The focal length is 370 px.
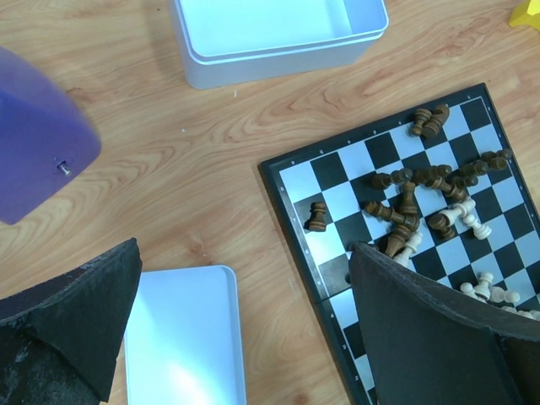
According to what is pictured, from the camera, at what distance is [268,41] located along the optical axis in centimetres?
37.5

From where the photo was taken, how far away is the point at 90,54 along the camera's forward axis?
32.9cm

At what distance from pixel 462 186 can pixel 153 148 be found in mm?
312

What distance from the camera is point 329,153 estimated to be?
364 mm

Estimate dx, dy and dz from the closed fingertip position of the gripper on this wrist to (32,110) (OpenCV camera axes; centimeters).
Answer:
(-13.1, -7.4, 6.0)

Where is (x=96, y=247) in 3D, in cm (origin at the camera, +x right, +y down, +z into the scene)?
(-15.4, 4.0, 31.3)

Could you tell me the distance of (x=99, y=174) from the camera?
0.320 m

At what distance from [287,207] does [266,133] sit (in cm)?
7.9

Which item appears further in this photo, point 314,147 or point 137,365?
point 314,147

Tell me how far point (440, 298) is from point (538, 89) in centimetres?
49.8

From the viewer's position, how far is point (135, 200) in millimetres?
326

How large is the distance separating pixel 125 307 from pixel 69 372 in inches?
1.61

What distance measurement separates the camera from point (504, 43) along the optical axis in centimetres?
46.0

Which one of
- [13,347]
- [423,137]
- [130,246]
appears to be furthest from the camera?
[423,137]

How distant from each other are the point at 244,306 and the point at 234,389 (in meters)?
0.074

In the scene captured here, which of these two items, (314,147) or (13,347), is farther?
(314,147)

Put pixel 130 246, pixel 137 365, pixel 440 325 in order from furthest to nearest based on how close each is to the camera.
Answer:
pixel 137 365
pixel 130 246
pixel 440 325

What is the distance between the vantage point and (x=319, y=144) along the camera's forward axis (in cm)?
36.2

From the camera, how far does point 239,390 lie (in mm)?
328

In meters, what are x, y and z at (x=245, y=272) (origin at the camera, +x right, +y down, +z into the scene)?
(-0.023, 0.067, 0.345)

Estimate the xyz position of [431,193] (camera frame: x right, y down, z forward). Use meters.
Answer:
(0.167, -0.009, 0.389)

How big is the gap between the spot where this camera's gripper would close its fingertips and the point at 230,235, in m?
0.199

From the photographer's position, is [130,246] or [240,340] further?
[240,340]

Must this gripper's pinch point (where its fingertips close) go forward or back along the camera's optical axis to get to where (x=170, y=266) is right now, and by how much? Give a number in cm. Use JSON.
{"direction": "forward", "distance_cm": 17.9}

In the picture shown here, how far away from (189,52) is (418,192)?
26.1 centimetres

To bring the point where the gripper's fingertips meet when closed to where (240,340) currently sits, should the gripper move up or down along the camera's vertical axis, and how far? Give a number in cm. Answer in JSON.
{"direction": "down", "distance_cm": 10.6}

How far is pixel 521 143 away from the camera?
44.9 cm
